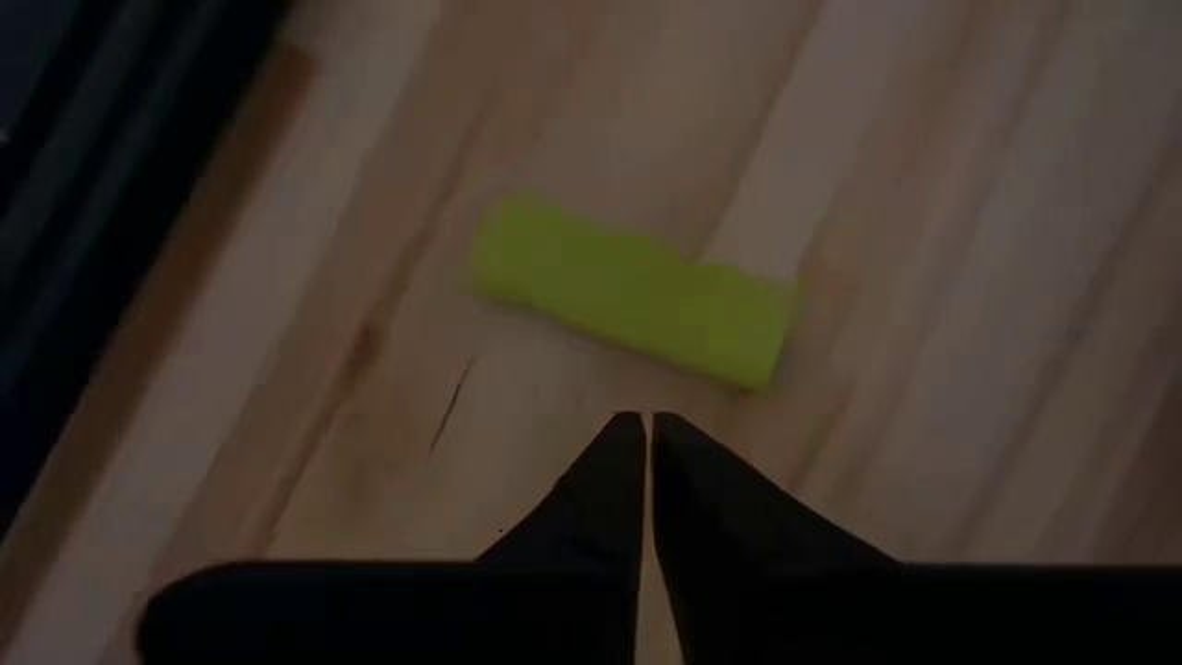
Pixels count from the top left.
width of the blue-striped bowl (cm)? I can't spot any blue-striped bowl.
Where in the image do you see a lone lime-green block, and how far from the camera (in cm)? 632,298, 14.3 cm
